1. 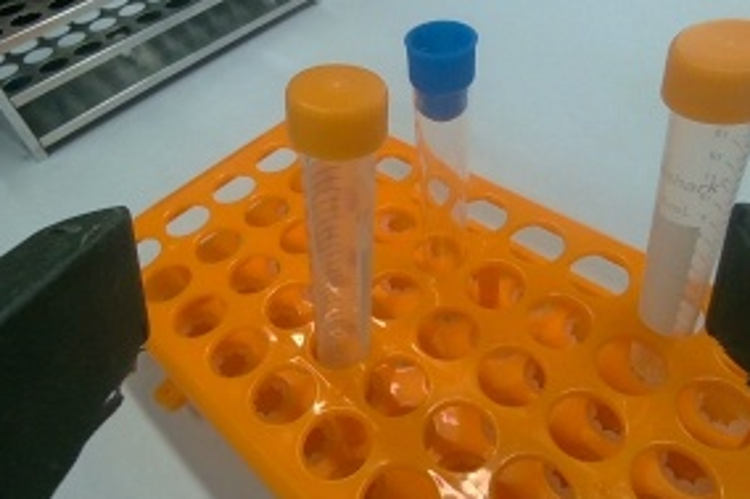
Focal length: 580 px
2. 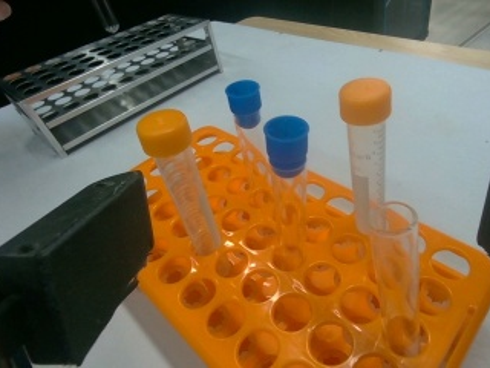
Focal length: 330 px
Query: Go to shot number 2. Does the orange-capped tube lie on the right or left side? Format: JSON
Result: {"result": "left"}
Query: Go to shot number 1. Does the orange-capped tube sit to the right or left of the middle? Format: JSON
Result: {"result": "right"}
